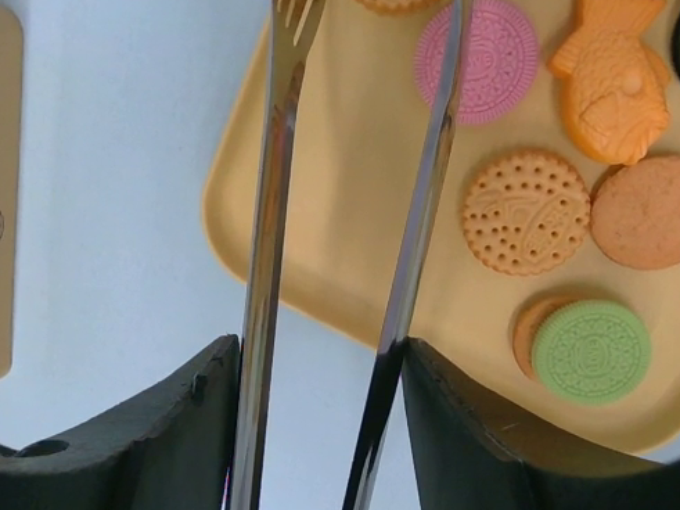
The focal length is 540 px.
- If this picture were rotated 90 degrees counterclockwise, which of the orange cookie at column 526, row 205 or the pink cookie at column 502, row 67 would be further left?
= the pink cookie
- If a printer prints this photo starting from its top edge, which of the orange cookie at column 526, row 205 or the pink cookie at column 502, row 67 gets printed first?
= the pink cookie
